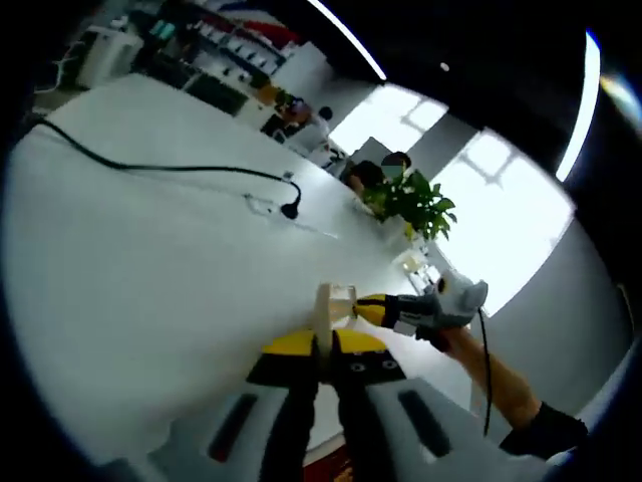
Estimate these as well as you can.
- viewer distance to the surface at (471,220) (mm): 2043
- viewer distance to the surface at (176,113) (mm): 343
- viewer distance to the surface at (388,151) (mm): 2471
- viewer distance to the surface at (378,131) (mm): 3157
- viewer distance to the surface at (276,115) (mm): 2352
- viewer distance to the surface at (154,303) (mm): 115
